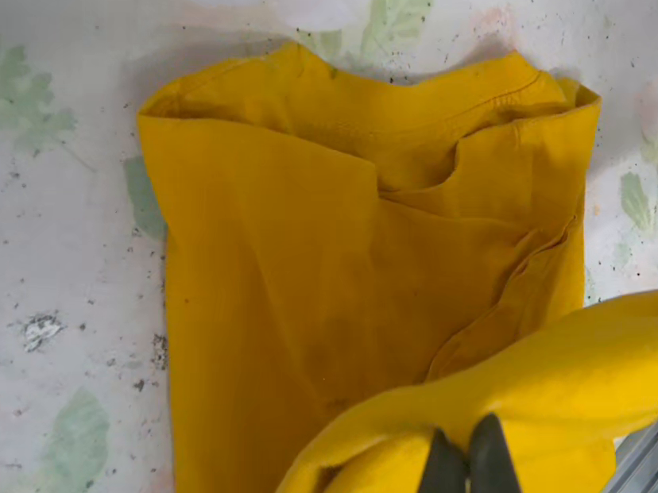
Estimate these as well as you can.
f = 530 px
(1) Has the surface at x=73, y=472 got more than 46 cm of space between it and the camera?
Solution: no
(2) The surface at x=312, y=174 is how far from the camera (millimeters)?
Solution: 201 mm
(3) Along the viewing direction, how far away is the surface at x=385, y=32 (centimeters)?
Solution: 23.4 cm
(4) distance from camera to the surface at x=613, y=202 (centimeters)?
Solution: 33.0 cm
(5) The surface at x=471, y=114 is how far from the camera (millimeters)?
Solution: 258 mm
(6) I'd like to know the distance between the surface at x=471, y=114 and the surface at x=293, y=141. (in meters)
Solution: 0.108 m
